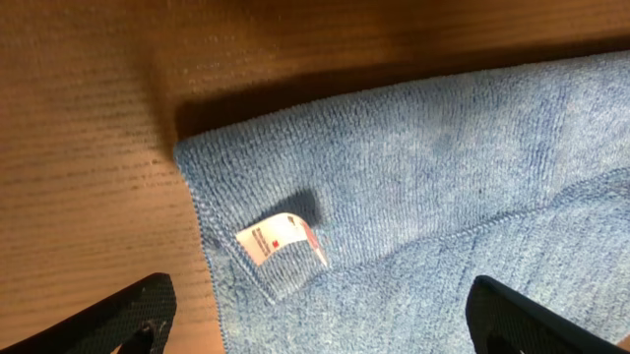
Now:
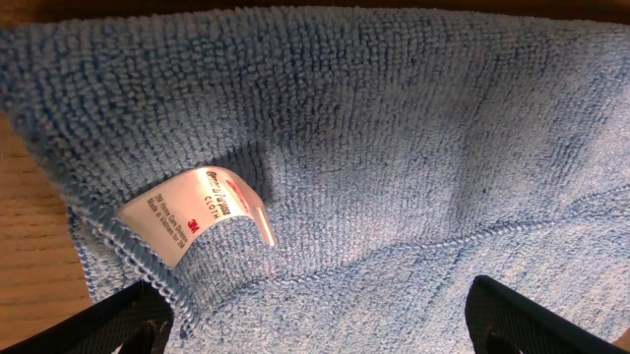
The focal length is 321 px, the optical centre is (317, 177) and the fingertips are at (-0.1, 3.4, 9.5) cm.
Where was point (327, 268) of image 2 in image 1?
[369, 260]
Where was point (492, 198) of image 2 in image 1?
[488, 195]
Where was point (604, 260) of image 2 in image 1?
[620, 235]
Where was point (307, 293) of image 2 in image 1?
[358, 282]
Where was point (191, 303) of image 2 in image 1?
[273, 294]
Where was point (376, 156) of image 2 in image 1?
[391, 178]
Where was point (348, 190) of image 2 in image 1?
[375, 202]
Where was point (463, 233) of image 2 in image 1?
[470, 225]
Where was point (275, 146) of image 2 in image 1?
[324, 182]
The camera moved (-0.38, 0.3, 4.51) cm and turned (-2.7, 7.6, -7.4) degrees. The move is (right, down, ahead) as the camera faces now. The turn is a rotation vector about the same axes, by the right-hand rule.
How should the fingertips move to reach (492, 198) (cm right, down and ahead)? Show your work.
Same point in image 1: (488, 195)
Lens distortion: small
Corrected for the turn = (488, 195) rotated by (2.7, -7.6, 7.4) degrees = (434, 197)
Shift in x = 434 − 492 = -58 px
Pixels from centre = 434 − 317 = 117 px
Depth = (focal length × move right − pixels from centre × move ahead) ÷ shift = (321 × (-0.38) − 117 × 4.51) ÷ (-58) = (-121.98 − 527.67) ÷ (-58) = -649.65 ÷ (-58) = 11.2 cm
Right of the camera = (x − centre x) × depth ÷ focal length = (492 − 317) × 11.2 ÷ 321 = 6.1 cm
Down from the camera = (y − centre y) × depth ÷ focal length = (198 − 177) × 11.2 ÷ 321 = 0.7 cm
Offset = (right, down, depth) − fingertips = (6.1, 0.7, 11.2) − (-0.1, 3.4, 9.5) = (6.2, -2.7, 1.7) cm
Would the fingertips close on that exact spot? no
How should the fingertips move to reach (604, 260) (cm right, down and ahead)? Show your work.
Same point in image 1: (620, 235)
Lens distortion: small
Corrected for the turn = (620, 235) rotated by (2.7, -7.6, 7.4) degrees = (538, 246)
Shift in x = 538 − 604 = -66 px
Pixels from centre = 538 − 317 = 221 px
Depth = (focal length × move right − pixels from centre × move ahead) ÷ shift = (321 × (-0.38) − 221 × 4.51) ÷ (-66) = (-121.98 − 996.71) ÷ (-66) = -1118.69 ÷ (-66) = 16.9 cm
Right of the camera ≈ 15.3 cm
Down from the camera ≈ 4.4 cm
Offset = (right, down, depth) − fingertips = (15.3, 4.4, 16.9) − (-0.1, 3.4, 9.5) = (15.4, 1.0, 7.4) cm
Would the fingertips close on that exact spot? no
